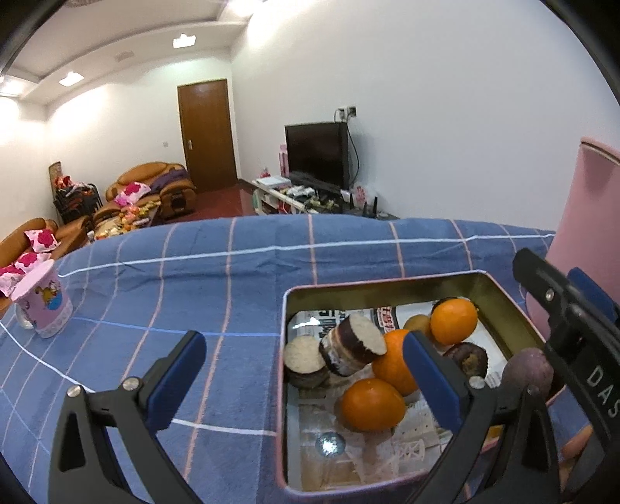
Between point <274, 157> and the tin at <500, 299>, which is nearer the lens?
the tin at <500, 299>
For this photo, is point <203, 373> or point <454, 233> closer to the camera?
point <203, 373>
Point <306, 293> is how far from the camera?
0.191 m
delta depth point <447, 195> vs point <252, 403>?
0.809 m
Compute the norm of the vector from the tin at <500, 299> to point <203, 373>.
0.271 m
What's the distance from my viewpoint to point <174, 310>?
0.227 m
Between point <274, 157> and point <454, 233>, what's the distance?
2.684 m
